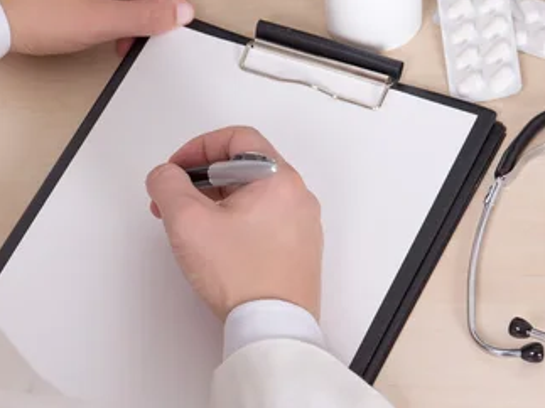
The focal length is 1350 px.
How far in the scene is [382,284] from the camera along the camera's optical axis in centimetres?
88

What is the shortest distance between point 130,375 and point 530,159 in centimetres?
31

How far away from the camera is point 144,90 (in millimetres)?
984

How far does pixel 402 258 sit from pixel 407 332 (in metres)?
0.05

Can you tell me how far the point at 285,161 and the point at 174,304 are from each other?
0.13 metres

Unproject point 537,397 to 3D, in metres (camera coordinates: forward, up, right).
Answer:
(0.83, -0.12, 0.16)

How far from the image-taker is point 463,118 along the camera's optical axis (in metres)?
0.94

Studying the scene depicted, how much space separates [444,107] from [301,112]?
101 millimetres

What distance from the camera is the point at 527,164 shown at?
36.2 inches

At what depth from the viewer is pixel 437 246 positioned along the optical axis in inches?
34.9

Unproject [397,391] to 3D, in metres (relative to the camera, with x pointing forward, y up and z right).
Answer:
(0.84, -0.12, 0.08)

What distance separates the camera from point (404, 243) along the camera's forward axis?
891mm

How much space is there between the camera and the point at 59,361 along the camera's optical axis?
34.5 inches

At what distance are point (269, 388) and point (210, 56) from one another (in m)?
0.29

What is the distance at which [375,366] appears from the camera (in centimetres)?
85

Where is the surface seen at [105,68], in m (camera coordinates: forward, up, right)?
(1.01, 0.10, -0.13)

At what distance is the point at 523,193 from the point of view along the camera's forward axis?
908 mm

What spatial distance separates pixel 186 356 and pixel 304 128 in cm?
19
